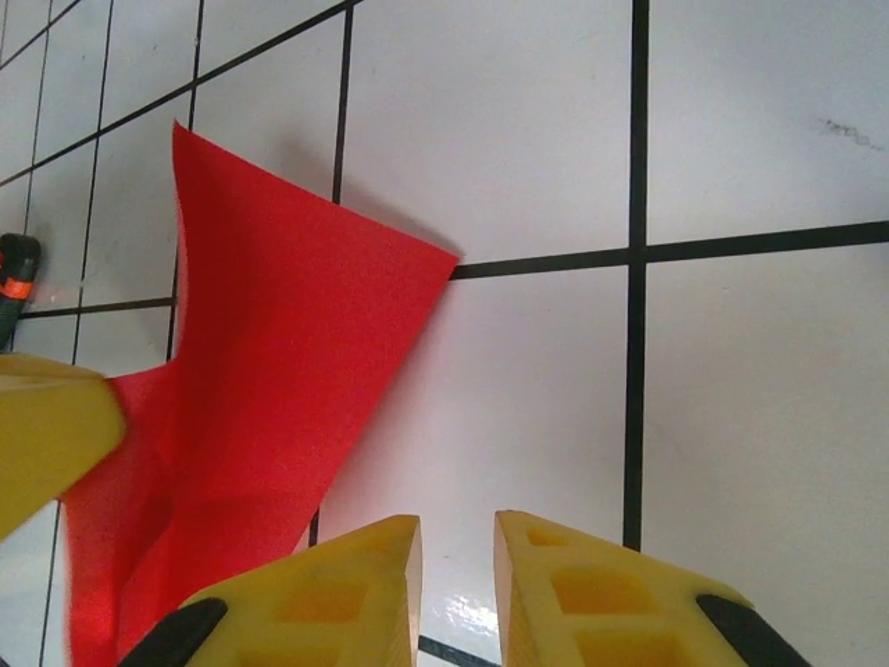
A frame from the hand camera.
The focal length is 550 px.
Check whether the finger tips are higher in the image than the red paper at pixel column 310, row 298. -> no
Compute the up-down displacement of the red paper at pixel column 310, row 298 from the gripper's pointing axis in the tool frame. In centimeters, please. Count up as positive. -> +1.1
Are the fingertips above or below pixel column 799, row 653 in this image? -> above
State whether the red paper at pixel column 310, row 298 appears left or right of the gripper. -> left
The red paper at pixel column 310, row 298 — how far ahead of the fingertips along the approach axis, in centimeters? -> 8.1
